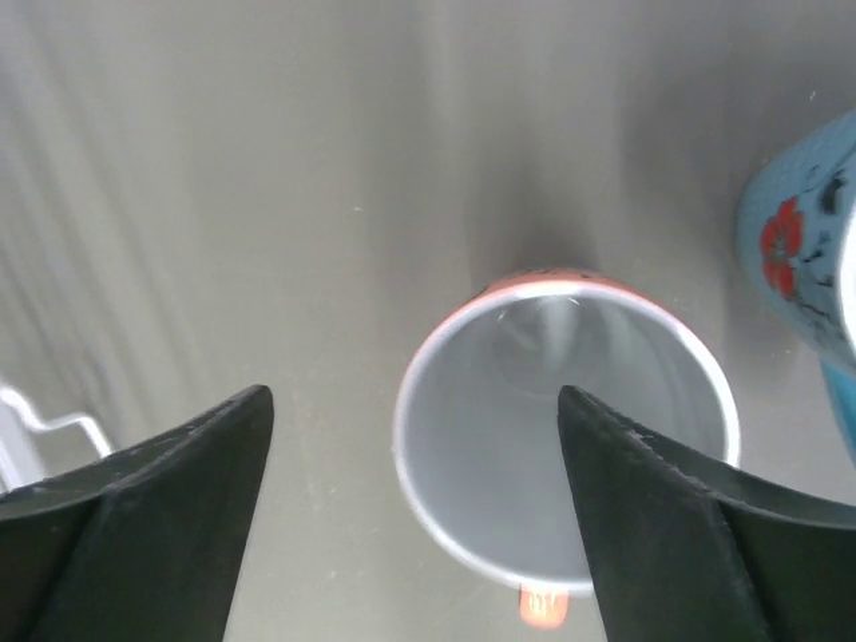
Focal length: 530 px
Figure out whether the mug @ [797, 206] lies left or right of the hand. Right.
If the hand keeps moving straight where it points, how far until the fingertips are level with the mug @ [797, 206], in centimeters? 2.0 cm.
